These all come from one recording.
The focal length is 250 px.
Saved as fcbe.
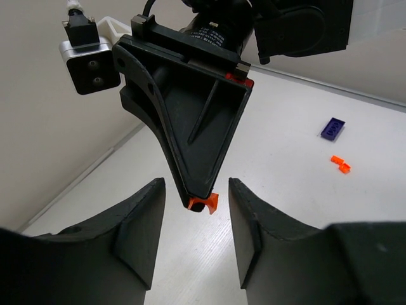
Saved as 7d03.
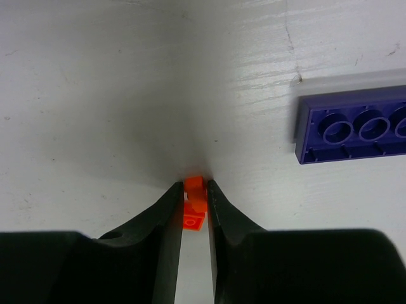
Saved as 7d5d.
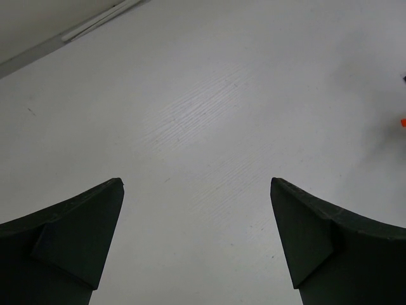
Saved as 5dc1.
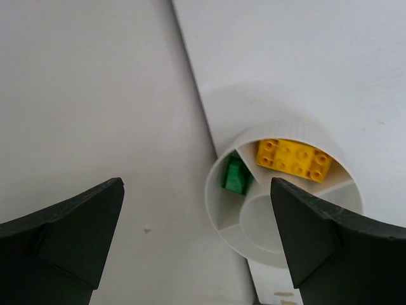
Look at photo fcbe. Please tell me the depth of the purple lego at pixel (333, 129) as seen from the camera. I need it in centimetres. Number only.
56.9
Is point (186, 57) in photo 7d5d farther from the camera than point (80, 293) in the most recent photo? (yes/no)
yes
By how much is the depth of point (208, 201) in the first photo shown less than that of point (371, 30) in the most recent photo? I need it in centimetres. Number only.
9.0
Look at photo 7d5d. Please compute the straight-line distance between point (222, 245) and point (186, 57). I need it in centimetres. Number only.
32.2
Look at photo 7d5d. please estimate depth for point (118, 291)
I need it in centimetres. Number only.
35.9
